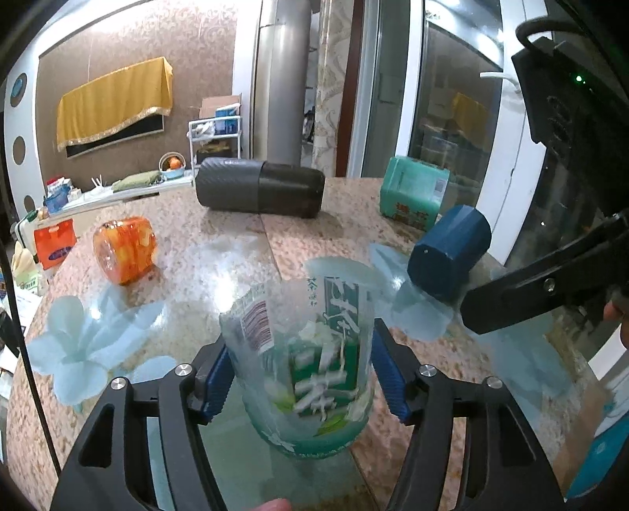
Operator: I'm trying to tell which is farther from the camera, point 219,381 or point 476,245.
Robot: Point 476,245
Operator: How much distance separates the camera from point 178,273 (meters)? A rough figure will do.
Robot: 0.23m
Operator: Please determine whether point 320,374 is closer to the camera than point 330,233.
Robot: Yep
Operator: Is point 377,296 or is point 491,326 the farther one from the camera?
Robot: Point 377,296
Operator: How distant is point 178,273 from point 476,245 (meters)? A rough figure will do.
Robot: 0.32m
